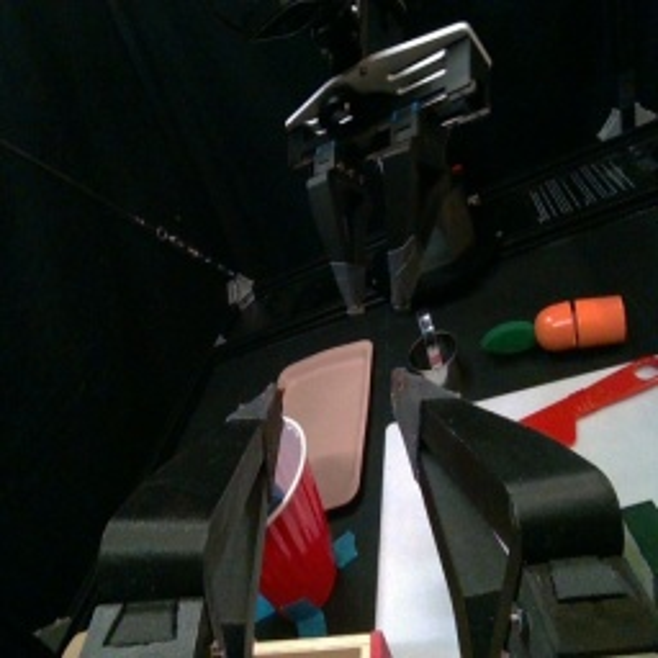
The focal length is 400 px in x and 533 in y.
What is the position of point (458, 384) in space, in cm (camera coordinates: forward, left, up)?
(41.8, -13.6, -3.8)

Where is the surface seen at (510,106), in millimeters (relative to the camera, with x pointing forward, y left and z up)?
(645, -297, 283)

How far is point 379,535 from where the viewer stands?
345 millimetres

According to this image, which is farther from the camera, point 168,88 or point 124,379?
point 168,88

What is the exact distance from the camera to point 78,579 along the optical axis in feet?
1.469

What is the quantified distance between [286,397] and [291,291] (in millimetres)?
257

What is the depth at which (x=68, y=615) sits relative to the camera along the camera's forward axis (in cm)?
42.7

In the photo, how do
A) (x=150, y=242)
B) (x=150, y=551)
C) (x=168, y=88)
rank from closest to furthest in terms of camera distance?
(x=150, y=551) → (x=150, y=242) → (x=168, y=88)

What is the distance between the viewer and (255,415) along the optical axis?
0.386ft

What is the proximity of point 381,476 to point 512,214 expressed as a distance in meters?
0.395

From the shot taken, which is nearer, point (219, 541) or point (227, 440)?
point (219, 541)

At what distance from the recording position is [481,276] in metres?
0.528

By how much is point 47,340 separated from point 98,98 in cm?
30.6

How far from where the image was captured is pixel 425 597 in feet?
0.962

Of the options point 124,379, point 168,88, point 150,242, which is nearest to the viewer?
point 124,379

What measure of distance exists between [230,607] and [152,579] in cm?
3.7

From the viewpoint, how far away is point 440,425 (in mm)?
105

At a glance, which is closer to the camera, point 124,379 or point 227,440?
point 227,440

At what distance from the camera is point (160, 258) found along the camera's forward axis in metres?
0.656

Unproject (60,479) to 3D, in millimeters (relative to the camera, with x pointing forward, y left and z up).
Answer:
(451, 309, -123)

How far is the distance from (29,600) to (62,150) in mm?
413

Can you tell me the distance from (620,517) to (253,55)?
0.729m

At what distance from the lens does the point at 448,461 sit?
104mm
